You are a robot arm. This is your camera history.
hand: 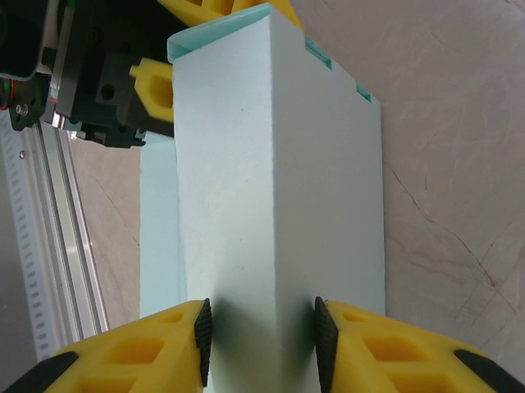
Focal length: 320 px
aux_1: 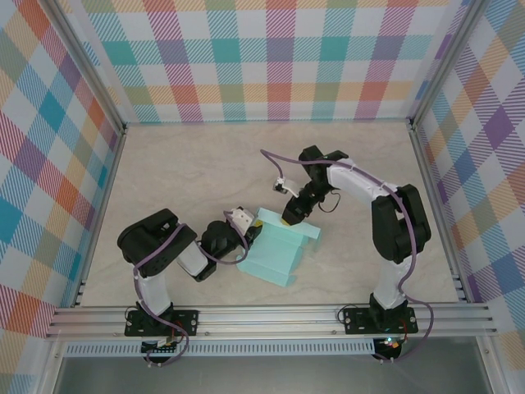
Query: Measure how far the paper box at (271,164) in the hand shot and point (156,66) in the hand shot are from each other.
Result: 6.8 cm.
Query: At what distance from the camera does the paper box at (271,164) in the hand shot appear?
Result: 7.8 cm.
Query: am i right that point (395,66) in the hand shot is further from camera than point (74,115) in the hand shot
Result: Yes.
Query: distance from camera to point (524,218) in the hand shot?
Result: 13.5 cm.
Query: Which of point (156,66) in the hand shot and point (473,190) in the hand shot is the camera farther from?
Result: Point (473,190) in the hand shot.
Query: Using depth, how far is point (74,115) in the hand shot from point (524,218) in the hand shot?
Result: 19.0 cm.
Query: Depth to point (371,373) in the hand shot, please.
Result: 5.5 cm.
